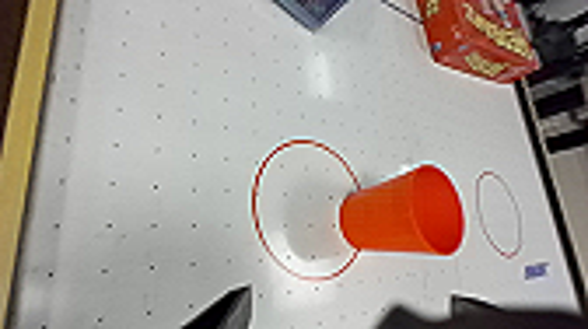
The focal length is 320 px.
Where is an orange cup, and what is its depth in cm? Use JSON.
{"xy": [404, 211], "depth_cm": 23.1}
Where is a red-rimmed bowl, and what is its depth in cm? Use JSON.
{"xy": [292, 218], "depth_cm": 26.7}
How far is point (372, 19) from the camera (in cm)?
41.8
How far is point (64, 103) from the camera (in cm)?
19.6
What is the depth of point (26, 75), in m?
0.172
